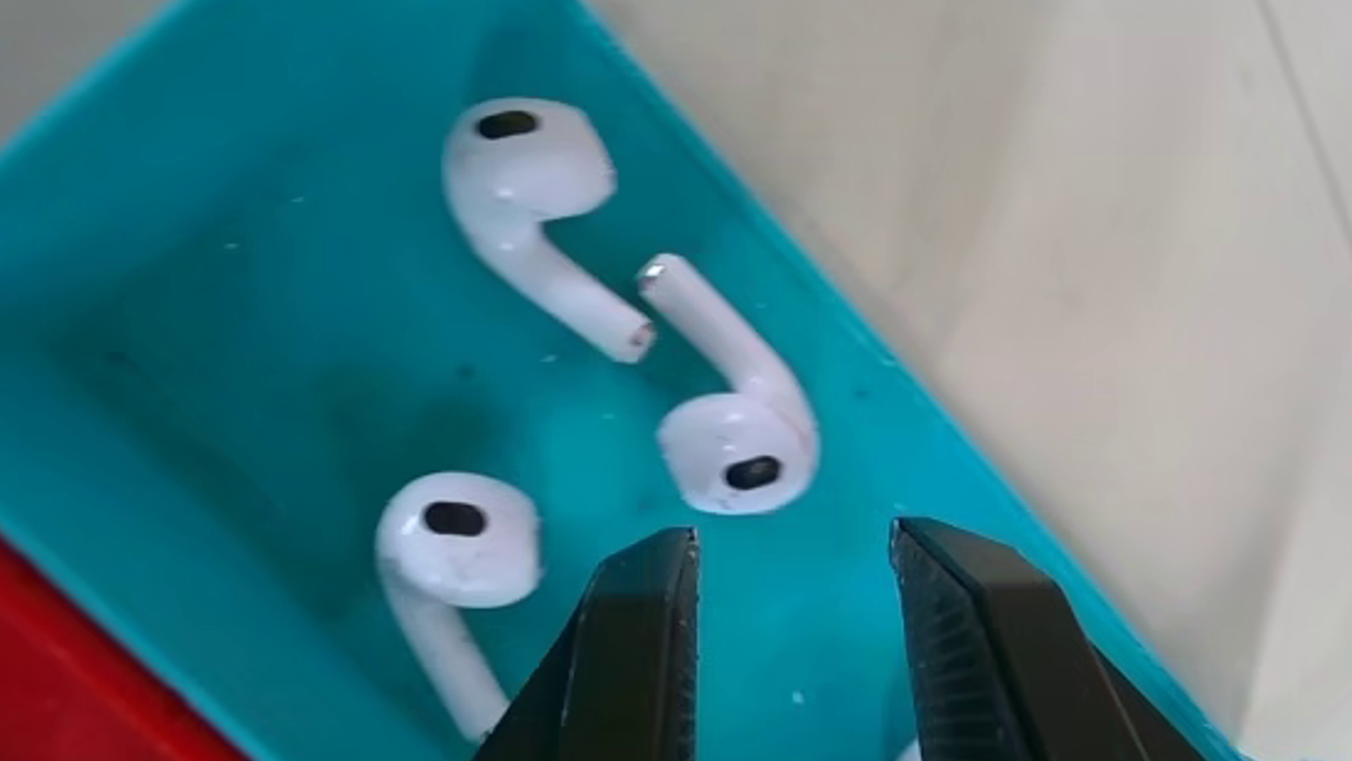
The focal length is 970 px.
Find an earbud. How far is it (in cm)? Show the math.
Pixel: (528, 163)
Edges: (508, 99), (566, 325)
Size in pixels = √((566 − 508)² + (325 − 99)²) = 233 px
Physical size ≈ 2.8 cm
Distance = focal length × physical size / size in pixels = 970 × 2.8 / 233 = 11.7 cm
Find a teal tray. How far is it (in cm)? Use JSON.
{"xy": [222, 471], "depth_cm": 11.9}
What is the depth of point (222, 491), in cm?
11.9
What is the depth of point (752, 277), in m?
0.13
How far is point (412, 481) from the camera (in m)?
0.13
